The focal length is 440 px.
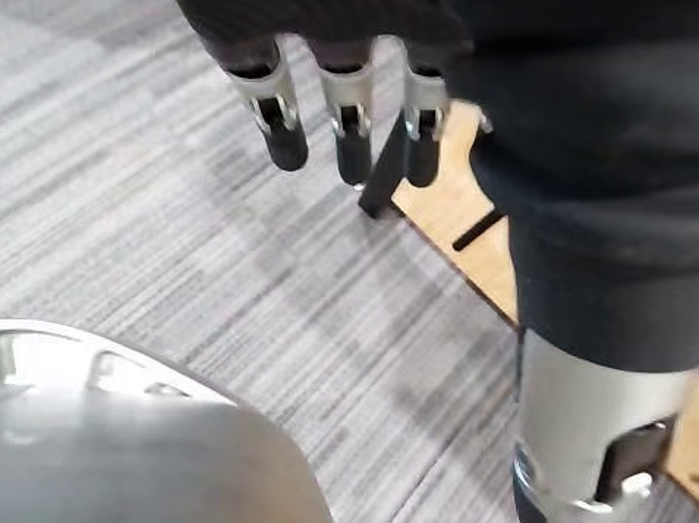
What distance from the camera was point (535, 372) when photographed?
0.08 metres

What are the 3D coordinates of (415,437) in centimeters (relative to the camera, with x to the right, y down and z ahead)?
(7.6, 20.5, 49.6)

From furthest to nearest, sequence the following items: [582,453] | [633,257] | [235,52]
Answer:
[235,52], [582,453], [633,257]

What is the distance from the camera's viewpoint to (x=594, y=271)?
63 mm

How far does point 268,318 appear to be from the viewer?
1.729ft

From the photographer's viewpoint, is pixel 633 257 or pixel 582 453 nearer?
pixel 633 257

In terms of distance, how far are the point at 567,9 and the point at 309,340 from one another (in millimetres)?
498

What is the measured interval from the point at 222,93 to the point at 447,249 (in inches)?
14.38

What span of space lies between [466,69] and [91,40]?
0.69 m

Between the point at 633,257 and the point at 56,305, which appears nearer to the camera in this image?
the point at 633,257

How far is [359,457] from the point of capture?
481 millimetres

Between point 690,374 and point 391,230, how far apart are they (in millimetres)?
532

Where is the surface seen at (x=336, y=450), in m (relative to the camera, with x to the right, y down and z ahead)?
(-0.014, 0.210, 0.482)

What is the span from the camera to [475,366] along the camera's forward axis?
0.54 meters

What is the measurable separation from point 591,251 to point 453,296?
0.52 metres

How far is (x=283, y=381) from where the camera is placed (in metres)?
0.50

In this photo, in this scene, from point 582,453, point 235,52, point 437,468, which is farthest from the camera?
point 437,468

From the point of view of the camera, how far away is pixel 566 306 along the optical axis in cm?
7.0

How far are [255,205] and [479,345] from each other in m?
0.34

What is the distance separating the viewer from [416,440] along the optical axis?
49.5cm

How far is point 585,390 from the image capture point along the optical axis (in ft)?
0.24

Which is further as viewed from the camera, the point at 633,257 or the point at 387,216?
the point at 387,216

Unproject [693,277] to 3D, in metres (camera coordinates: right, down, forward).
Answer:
(0.050, 0.002, 0.059)
